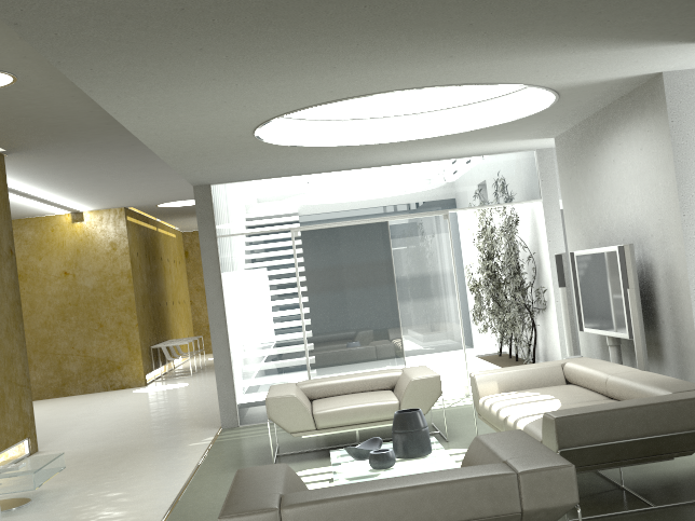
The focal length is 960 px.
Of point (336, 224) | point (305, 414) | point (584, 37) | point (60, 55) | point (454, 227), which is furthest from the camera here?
point (454, 227)

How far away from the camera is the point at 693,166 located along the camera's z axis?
691 cm

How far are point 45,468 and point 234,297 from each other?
3449mm

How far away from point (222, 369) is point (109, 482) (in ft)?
8.58

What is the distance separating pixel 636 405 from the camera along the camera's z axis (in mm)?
5157

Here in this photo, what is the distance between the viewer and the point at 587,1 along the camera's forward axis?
4770 millimetres

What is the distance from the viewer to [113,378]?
1771cm

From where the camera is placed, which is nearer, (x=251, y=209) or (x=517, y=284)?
(x=251, y=209)

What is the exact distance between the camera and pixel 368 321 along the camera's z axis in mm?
10725

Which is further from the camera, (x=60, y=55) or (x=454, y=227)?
(x=454, y=227)

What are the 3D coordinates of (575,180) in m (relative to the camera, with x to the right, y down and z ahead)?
(2.29, -0.80, 9.46)

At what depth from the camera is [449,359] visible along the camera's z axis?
35.3ft

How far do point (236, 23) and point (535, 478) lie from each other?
2.46m

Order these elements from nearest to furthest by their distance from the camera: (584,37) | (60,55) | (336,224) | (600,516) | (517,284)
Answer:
(60,55), (600,516), (584,37), (336,224), (517,284)

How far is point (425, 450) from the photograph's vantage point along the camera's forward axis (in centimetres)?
646

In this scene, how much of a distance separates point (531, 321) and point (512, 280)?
86 centimetres

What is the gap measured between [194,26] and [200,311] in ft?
70.8

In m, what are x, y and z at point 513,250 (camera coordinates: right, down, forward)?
(2.05, -0.12, 11.73)

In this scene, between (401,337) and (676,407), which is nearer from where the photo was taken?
(676,407)

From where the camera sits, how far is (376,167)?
10.8 metres

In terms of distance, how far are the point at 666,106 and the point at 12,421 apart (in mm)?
7145

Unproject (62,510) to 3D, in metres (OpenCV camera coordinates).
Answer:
(-2.12, 1.87, 7.32)

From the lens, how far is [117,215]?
17.8 meters
